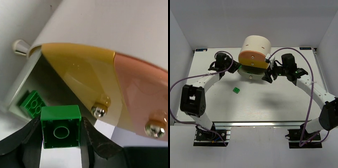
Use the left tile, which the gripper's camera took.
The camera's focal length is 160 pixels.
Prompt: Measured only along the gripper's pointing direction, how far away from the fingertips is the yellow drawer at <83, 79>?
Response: 4.9 cm

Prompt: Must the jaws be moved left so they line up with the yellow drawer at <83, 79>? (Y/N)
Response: N

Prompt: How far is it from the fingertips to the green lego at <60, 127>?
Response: 1.9 cm

